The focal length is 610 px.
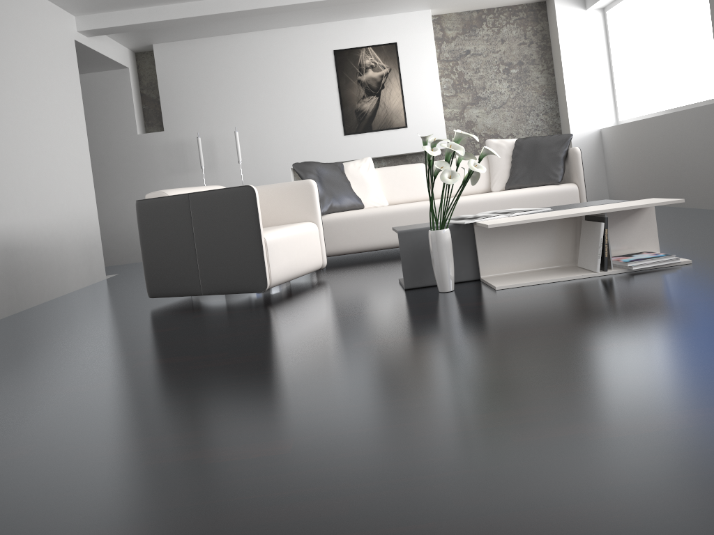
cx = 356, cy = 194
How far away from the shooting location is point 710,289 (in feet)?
7.92

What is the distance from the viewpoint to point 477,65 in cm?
745

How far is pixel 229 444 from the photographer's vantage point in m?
1.48

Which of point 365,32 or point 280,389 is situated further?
point 365,32

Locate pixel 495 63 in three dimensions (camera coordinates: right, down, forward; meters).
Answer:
(1.68, -1.59, 7.45)

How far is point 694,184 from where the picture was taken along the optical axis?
5.35m

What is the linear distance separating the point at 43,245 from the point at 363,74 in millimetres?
3919

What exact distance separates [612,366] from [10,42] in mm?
4689

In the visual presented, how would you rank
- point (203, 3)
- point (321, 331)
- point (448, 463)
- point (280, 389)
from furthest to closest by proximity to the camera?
point (203, 3) > point (321, 331) > point (280, 389) > point (448, 463)

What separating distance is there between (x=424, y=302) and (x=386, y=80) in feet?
15.3

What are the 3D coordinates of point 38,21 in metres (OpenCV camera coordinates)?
(-2.64, -1.43, 5.07)

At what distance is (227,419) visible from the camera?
1654 millimetres

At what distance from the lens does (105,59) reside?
662 cm

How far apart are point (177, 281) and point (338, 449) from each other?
252 cm

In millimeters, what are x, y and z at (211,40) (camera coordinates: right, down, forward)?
(-1691, -1783, 7140)

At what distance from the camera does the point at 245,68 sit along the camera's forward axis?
23.5 feet

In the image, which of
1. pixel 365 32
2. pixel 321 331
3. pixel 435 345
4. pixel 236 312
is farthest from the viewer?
pixel 365 32

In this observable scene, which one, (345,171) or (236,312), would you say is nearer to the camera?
(236,312)

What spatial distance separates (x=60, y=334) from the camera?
3233 millimetres

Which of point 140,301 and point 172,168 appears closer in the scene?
point 140,301

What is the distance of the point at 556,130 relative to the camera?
746 cm

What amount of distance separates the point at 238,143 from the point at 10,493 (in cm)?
564

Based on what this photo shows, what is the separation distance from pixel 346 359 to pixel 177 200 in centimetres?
194
